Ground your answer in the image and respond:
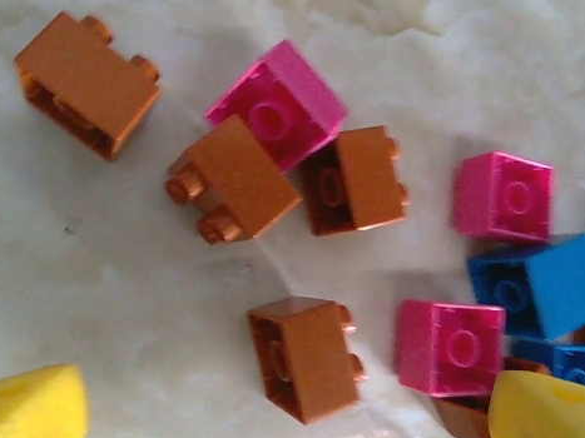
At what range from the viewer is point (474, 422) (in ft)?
0.59

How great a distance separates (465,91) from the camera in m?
0.22

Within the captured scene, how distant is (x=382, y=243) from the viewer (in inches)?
7.59

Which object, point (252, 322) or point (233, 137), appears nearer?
point (233, 137)

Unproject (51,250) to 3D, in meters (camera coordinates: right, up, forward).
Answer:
(-0.072, -0.010, 0.146)

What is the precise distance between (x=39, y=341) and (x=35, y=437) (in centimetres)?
7.4

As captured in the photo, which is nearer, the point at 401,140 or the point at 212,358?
the point at 212,358

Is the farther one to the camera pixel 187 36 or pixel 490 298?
pixel 490 298

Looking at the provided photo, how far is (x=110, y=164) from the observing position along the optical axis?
15.5 centimetres

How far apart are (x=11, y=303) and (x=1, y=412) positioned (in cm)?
7.9

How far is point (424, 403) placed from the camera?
194 mm

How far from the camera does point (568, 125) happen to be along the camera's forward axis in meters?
0.24

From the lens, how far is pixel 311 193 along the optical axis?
0.581 feet

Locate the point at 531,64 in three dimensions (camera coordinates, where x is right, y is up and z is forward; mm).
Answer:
(115, 74, 235)

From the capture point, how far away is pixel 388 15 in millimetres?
204

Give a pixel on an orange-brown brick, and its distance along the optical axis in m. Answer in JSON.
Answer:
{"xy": [303, 357], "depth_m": 0.142}

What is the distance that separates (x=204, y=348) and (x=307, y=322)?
40 mm

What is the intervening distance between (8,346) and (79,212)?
4.3 centimetres
